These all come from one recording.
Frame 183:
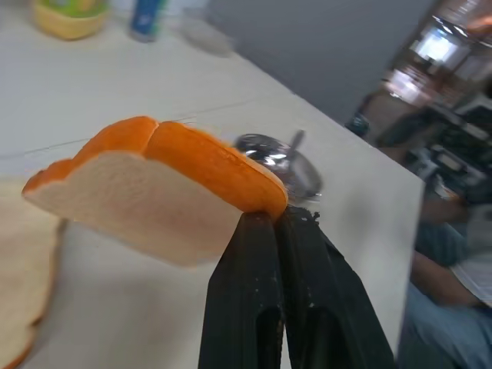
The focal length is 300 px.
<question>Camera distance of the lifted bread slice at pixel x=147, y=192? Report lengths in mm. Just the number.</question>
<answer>105</answer>
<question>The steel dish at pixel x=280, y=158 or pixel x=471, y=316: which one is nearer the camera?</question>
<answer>steel dish at pixel x=280, y=158</answer>
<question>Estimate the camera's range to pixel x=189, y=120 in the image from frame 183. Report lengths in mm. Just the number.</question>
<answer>459</answer>
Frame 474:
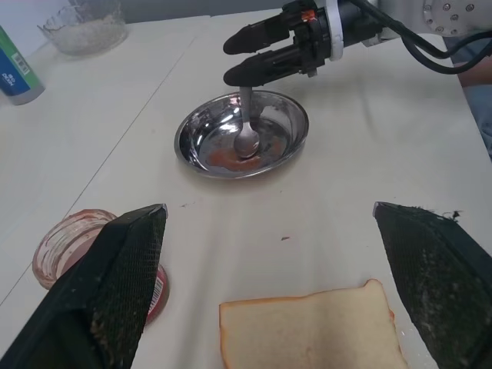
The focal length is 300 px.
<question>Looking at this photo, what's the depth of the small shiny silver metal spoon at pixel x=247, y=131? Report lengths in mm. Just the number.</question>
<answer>333</answer>
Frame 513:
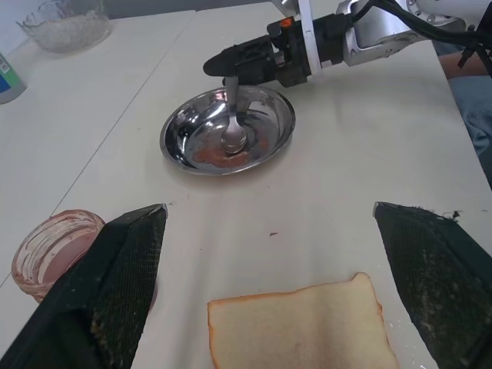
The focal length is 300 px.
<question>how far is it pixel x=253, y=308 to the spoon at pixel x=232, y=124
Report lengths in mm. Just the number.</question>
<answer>196</answer>
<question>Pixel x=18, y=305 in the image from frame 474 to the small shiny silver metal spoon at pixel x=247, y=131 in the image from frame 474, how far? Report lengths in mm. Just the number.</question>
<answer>262</answer>
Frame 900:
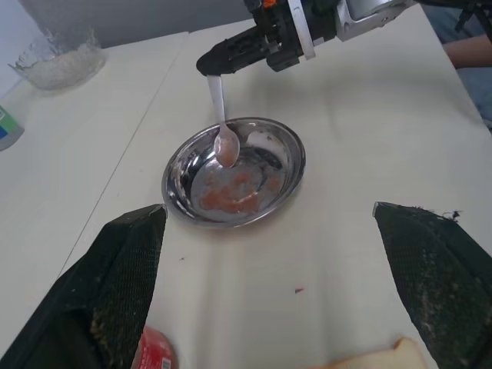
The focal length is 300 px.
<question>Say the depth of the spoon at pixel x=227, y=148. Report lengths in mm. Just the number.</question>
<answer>323</answer>
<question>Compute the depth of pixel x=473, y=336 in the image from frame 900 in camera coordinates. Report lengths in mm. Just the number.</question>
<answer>61</answer>
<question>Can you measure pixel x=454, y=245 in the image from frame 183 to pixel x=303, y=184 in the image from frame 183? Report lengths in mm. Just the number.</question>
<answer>779</answer>
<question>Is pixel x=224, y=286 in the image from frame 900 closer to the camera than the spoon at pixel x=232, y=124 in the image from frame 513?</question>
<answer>Yes.</answer>
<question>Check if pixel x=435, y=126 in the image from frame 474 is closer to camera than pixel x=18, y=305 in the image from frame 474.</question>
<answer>No.</answer>
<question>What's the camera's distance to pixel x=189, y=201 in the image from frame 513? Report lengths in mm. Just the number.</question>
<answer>288</answer>
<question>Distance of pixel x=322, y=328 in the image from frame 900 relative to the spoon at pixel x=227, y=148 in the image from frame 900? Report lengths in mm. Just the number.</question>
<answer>194</answer>
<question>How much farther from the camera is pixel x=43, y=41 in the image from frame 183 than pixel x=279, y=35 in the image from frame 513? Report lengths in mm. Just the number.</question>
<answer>151</answer>
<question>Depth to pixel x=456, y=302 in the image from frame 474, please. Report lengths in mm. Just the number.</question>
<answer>63</answer>
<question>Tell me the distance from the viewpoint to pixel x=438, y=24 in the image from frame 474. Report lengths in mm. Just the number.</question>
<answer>263</answer>
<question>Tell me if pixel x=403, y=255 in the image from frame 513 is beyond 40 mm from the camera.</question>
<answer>Yes.</answer>
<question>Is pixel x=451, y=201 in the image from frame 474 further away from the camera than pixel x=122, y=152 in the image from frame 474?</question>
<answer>No.</answer>
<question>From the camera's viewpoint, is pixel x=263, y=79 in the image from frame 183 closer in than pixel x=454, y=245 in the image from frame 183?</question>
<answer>Yes.</answer>
